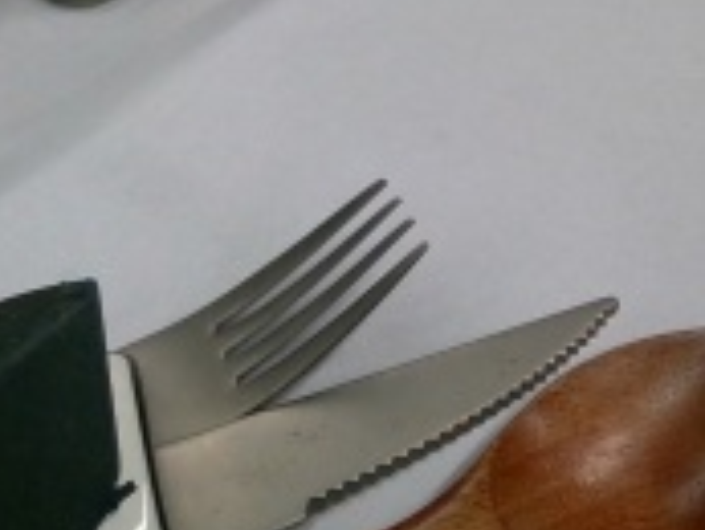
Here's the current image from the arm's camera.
**distance camera the brown wooden spoon at pixel <662, 454>
(in mm) Reply in plain English.**
It's about 136mm away.

**Which one is more distant from the lens: the point at <291, 169> or the point at <401, 275>? Reply in plain English.**
That's the point at <291, 169>.

**How far from the camera would you say the point at <405, 128> is? (in mm) Reply in plain English.**
198mm.

**closer one? the point at <18, 79> / the point at <409, 474>
Reply in plain English.**
The point at <409, 474> is closest.

**The point at <442, 161> to the brown wooden spoon at pixel <662, 454>, how far? (in mm) Reply in plain English.**
~82mm

**Find the distance between the point at <18, 79> and the point at <291, 169>. (in mm) Reply in plain English.**
Looks like 66mm.

**Where along the depth axis is the point at <67, 165>, counting from the camera? (in mm) Reply in plain English.**
188mm or so.

**what depth is the point at <442, 161> at
(in mm) Reply in plain English.**
192mm or so.

